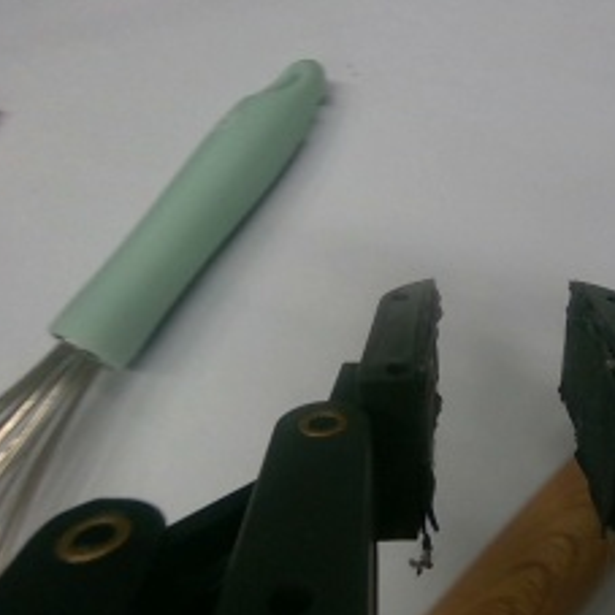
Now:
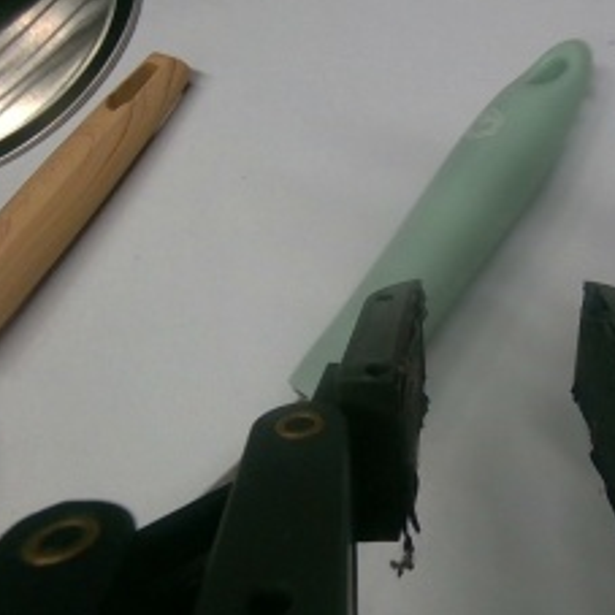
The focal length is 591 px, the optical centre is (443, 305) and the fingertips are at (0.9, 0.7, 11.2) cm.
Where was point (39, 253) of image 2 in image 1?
out of view
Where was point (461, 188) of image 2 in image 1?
[209, 169]
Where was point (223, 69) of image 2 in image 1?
[22, 107]
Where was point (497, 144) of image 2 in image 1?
[240, 134]
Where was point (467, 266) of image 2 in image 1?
[208, 245]
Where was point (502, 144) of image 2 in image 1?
[245, 134]
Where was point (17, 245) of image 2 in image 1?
out of view
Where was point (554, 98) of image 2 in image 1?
[286, 100]
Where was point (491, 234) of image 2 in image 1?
[239, 206]
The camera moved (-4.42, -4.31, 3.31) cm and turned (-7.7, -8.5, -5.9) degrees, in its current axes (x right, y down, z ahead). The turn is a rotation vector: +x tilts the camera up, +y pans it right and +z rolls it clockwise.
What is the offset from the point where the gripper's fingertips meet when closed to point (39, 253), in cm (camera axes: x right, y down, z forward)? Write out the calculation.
Same point in image 1: out of view, so can't triangulate
Depth by eye ≈ 17.9 cm
Right of the camera ≈ -12.4 cm
Down from the camera ≈ -1.6 cm
Offset = (right, down, depth) − fingertips = (-12.4, -1.6, 17.9) − (0.9, 0.7, 11.2) = (-13.3, -2.3, 6.7) cm
Is that point where the fingertips would close? no
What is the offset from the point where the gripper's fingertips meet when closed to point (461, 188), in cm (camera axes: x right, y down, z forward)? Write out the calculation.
Same point in image 1: (209, 169)
Lens distortion: small
Corrected for the turn = (209, 169) rotated by (7.7, 8.5, 5.9) degrees = (317, 71)
Disparity in x = 317 − 461 = -144 px
Pixels from centre = 317 − 443 = -126 px
Depth = (focal length × move right − pixels from centre × move ahead) ÷ disparity = (591 × (-4.42) − (-126) × 3.31) ÷ (-144) = (-2612.22 − (-417.06)) ÷ (-144) = -2195.16 ÷ (-144) = 15.2 cm
Right of the camera = (x − centre x) × depth ÷ focal length = (461 − 443) × 15.2 ÷ 591 = 0.5 cm
Down from the camera = (y − centre y) × depth ÷ focal length = (188 − 305) × 15.2 ÷ 591 = -3.0 cm
Offset = (right, down, depth) − fingertips = (0.5, -3.0, 15.2) − (0.9, 0.7, 11.2) = (-0.4, -3.7, 4.0) cm
Is that point where the fingertips would close? no
